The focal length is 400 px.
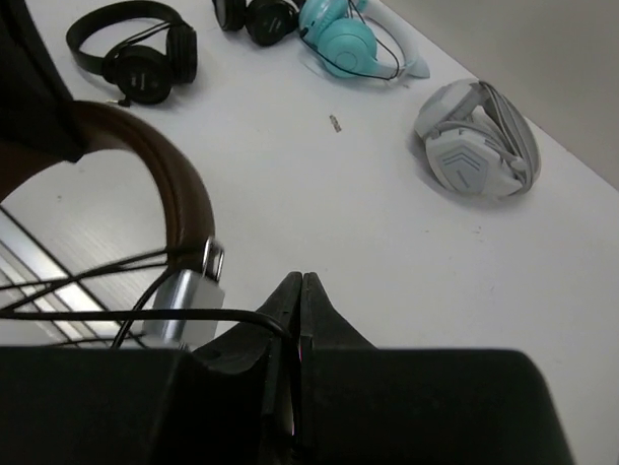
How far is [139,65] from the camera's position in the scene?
47.1 cm

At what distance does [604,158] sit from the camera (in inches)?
26.34

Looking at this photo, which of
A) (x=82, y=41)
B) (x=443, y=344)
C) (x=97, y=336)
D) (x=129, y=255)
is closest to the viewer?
(x=97, y=336)

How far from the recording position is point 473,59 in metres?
0.703

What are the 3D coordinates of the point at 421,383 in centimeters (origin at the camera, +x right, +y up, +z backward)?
(0.9, -1.2, -3.2)

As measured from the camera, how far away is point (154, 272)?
1.406ft

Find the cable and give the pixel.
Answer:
[136, 317]

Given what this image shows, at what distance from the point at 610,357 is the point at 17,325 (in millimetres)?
708

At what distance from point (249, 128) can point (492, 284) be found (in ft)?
1.287

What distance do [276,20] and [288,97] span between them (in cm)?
11.7

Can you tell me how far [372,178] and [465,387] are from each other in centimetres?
53.8

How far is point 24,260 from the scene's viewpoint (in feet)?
1.324

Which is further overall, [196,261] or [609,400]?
[609,400]

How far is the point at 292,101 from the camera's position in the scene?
580 mm

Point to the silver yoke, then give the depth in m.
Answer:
(187,296), 0.162 m

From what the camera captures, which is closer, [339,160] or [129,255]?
[129,255]

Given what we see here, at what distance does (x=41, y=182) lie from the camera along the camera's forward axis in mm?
438

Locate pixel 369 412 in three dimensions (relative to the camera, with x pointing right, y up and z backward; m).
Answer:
(0.005, -0.014, -0.030)

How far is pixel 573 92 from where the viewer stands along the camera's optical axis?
2.081ft
